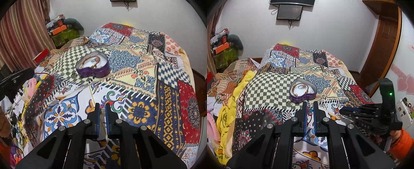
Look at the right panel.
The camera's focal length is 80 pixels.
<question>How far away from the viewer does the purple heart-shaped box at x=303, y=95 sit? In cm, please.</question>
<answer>25.8</answer>
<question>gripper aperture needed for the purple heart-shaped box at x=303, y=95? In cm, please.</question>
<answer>9.9</answer>
